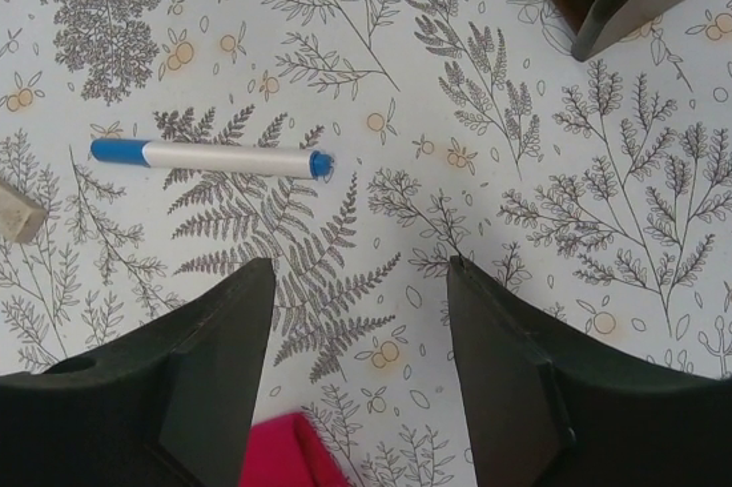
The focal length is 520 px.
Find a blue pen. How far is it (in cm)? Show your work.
Position in the image: (210, 156)
Endpoints: (90, 150), (333, 166)
Apparent size = sqrt((333 - 90)^2 + (166 - 150)^2) = 244 px
True size: about 12.5 cm
Distance = focal length * true size / apparent size = 520 * 12.5 / 244 = 26.6 cm
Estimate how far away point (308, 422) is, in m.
0.236
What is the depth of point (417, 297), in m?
0.237
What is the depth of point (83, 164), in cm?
27.3
